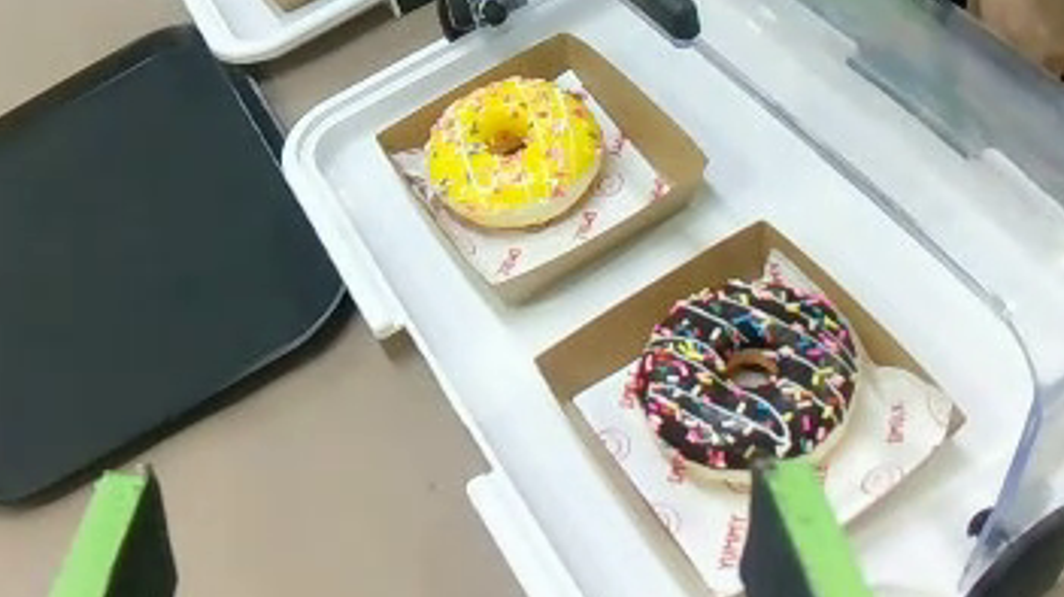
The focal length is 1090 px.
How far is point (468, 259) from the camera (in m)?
0.551
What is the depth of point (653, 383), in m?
0.440
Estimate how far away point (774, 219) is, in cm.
52.3
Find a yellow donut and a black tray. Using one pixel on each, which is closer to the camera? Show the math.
Yellow donut: pixel (516, 146), depth ≈ 58.6 cm
Black tray: pixel (119, 259), depth ≈ 65.3 cm
Comparison: 58.6 < 65.3
Closer: yellow donut
